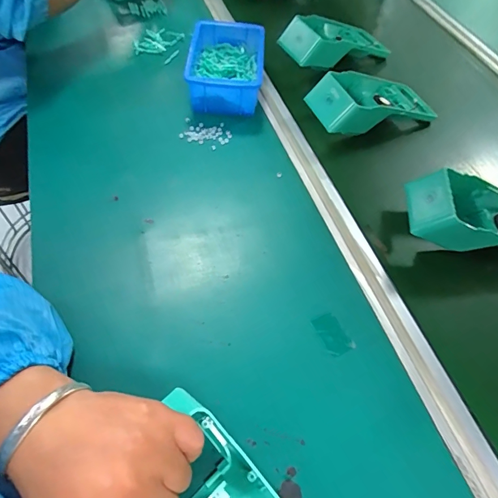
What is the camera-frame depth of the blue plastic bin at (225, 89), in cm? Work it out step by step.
Opposite edges: (223, 21), (223, 114)
Actual size parallel to the image plane ≈ 13.0 cm
Apparent size = 114 − 21 = 93 px
Focal length ≈ 370 px
Distance from the camera = focal length × actual size / apparent size = 370 × 13.0 / 93 = 51.7 cm
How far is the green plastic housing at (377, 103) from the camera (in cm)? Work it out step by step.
Opposite edges: (305, 103), (427, 104)
Actual size parallel to the image plane ≈ 17.0 cm
Apparent size = √((427 − 305)² + (104 − 103)²) = 122 px
Distance from the camera = focal length × actual size / apparent size = 370 × 17.0 / 122 = 51.6 cm
